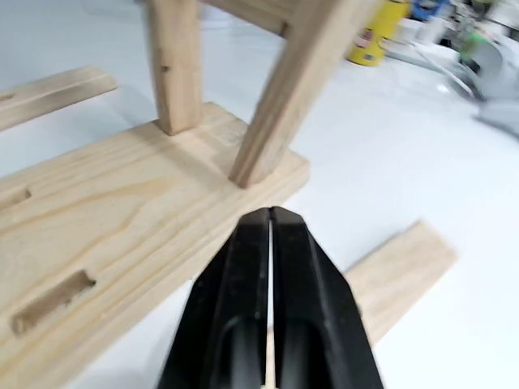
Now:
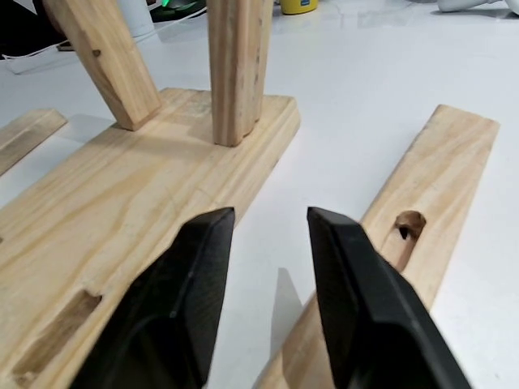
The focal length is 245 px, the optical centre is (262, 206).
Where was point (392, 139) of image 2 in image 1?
[374, 231]
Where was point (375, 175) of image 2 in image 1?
[346, 258]
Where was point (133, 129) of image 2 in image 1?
[169, 134]
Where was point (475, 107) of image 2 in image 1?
[456, 230]
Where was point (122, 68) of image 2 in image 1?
[180, 85]
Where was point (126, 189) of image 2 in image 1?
[144, 191]
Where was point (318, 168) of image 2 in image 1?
hidden
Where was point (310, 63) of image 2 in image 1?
[344, 123]
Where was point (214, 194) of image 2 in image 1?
[211, 226]
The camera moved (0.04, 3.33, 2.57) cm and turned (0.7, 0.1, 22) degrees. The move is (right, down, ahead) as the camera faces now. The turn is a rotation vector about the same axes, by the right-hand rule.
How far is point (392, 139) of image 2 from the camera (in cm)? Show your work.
In image 1: (374, 231)
Lens distortion: small
Without the rotation = (374, 231) rotated by (-0.7, -0.1, -22) degrees = (375, 190)
Parallax in y = 190 - 139 = 51 px
Pixels from centre = 190 - 206 = -16 px
Depth = (focal length * move down - pixels from centre * move ahead) / parallax = (245 * 3.33 - (-16) * 2.57) / 51 = (815.85 - (-41.12)) / 51 = 856.97 / 51 = 16.8 cm
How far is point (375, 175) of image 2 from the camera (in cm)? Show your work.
In image 1: (346, 258)
Lens distortion: small
Without the rotation = (346, 258) rotated by (-0.7, -0.1, -22) degrees = (360, 226)
Parallax in y = 226 - 175 = 51 px
Pixels from centre = 226 - 206 = 20 px
Depth = (focal length * move down - pixels from centre * move ahead) / parallax = (245 * 3.33 - 20 * 2.57) / 51 = (815.85 - 51.4) / 51 = 764.45 / 51 = 15.0 cm
